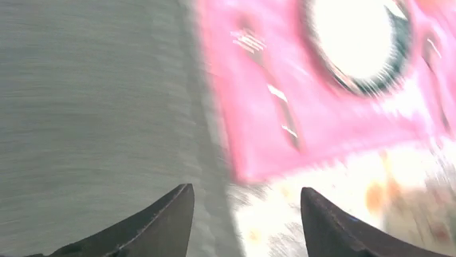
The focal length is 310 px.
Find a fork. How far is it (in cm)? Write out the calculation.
Pixel: (247, 39)
Edges: (240, 25), (297, 128)
Apparent size = sqrt((297 - 240)^2 + (128 - 25)^2) = 118 px
Real size: about 12.8 cm
Depth = focal length * real size / apparent size = 310 * 12.8 / 118 = 33.6 cm
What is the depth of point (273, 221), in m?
0.35
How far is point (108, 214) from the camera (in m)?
0.26
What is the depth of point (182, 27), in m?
0.30
